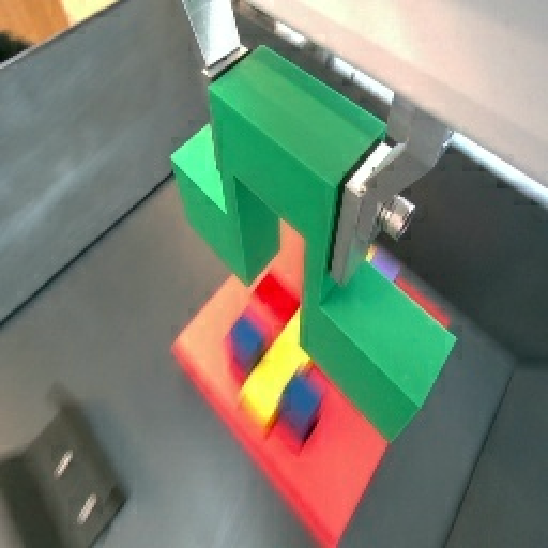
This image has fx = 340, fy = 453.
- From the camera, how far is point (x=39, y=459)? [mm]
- 378 mm.
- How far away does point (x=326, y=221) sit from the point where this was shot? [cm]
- 11.3 cm.
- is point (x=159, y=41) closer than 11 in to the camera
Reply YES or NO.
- NO.
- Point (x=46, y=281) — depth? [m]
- 0.480 m.
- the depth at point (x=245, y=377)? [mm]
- 360 mm.
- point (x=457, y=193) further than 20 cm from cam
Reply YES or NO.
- YES.
